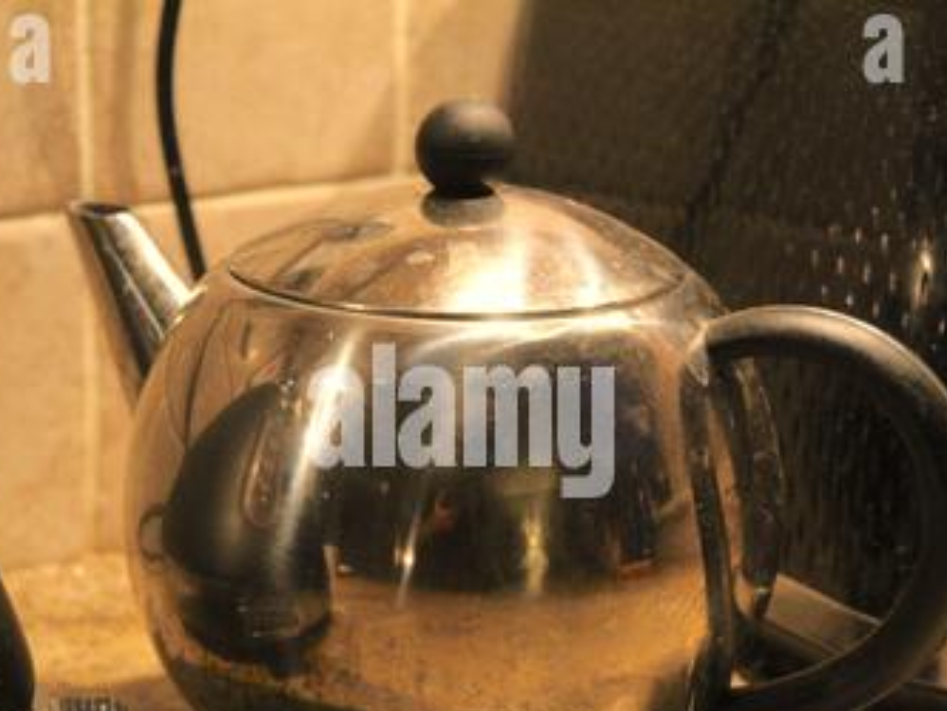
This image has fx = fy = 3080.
- How far into the scene is the spot at pixel (x=695, y=641), counting from the camera?
A: 163.4 cm
B: 76.8 cm
- B
- Camera-to-black lid knob range?
A: 38.2 cm
B: 156.1 cm
C: 77.2 cm
D: 315.5 cm
- C
- Need depth of the teapot handle near (x=928, y=467) from the camera.
A: 75.5 cm
B: 161.3 cm
- A
